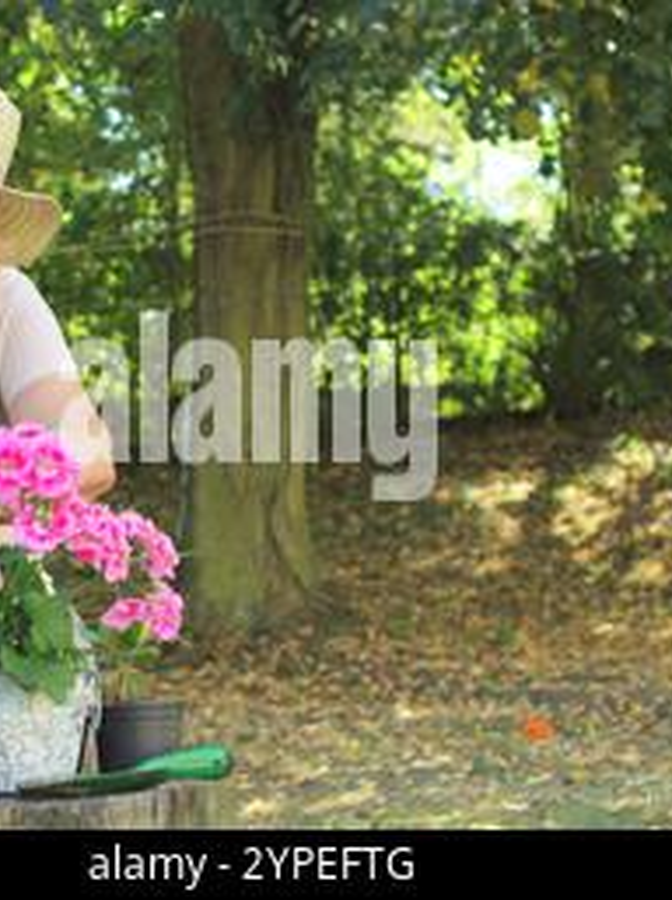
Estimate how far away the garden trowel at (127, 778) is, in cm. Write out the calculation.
Edges: (18, 788), (234, 758)
True span ≈ 22.1 cm
Span in pixels = √((234 − 18)² + (788 − 758)²) = 218 px
Focal length ≈ 2560 px
Distance from the camera = focal length × true span ÷ span in pixels = 2560 × 22.1 ÷ 218 = 259.5 cm
